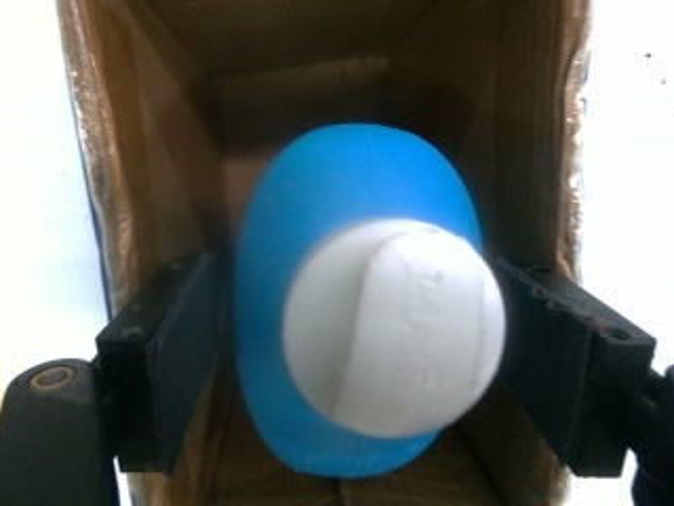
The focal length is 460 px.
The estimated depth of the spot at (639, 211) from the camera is 274 millimeters.
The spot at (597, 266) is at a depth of 277 millimeters.
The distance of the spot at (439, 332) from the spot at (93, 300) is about 250 millimeters.
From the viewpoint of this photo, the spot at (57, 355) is 263 millimeters away.
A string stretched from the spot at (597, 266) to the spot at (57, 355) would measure 325 millimeters.
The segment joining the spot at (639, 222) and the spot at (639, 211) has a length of 6 millimeters.
